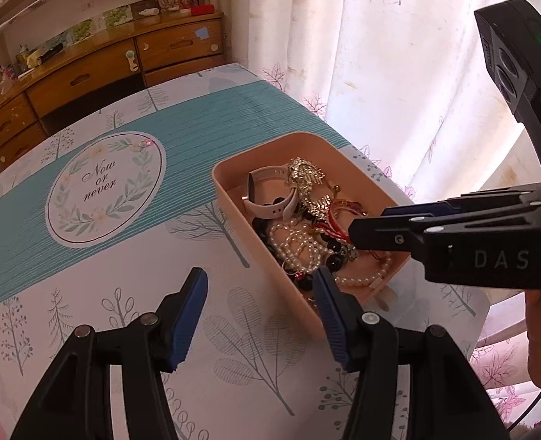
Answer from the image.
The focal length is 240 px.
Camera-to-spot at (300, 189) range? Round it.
About 22 cm.
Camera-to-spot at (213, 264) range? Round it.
About 21 cm.
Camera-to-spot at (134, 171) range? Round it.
About 27 cm.
